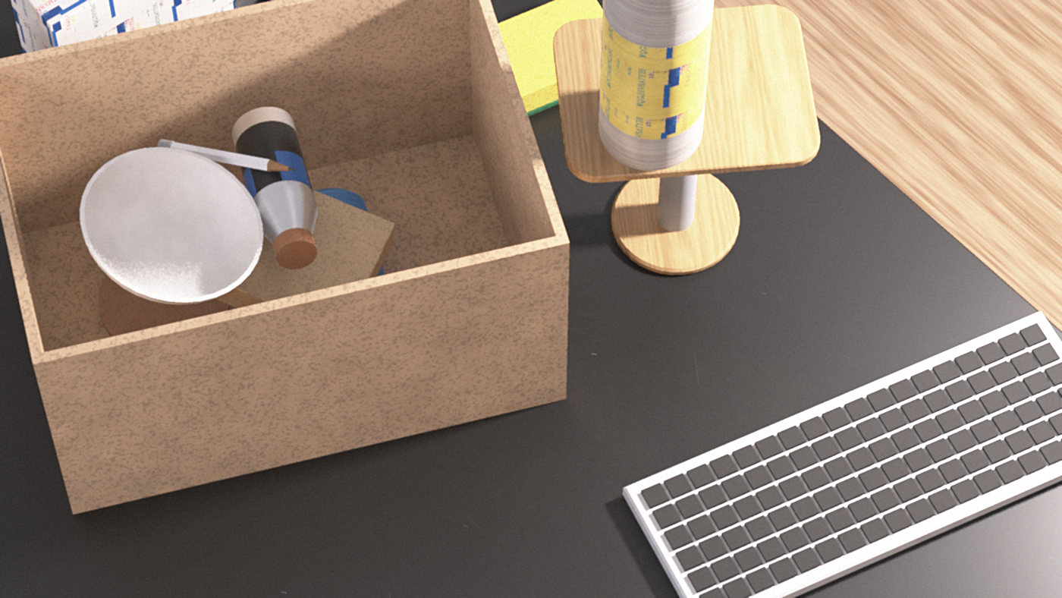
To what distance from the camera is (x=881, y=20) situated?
132.16 inches

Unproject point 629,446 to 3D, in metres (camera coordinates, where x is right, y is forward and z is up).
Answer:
(0.075, 2.348, -0.111)

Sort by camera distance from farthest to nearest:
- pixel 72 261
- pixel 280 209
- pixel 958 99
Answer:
pixel 958 99 → pixel 72 261 → pixel 280 209

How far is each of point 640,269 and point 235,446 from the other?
0.36 meters

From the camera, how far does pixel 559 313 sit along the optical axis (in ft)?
7.41

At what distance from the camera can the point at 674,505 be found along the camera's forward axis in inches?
90.79

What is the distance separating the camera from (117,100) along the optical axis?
233.1 centimetres

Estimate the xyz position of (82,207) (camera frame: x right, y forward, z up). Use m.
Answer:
(-0.319, 2.219, 0.065)

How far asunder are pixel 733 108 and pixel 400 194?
1.020 feet

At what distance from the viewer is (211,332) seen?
2.16 m

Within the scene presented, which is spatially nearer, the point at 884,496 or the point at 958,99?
the point at 884,496

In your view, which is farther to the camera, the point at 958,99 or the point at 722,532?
the point at 958,99

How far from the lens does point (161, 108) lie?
92.68 inches

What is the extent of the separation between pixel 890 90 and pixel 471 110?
949 mm

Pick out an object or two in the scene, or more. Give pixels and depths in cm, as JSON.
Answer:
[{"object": "bowl", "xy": [171, 225], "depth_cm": 227.0}, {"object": "pencil", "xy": [227, 157], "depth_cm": 228.1}]

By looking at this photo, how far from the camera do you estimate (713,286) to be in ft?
7.95

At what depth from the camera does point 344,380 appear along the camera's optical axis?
225.9cm

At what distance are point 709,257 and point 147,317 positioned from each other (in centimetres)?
43.7
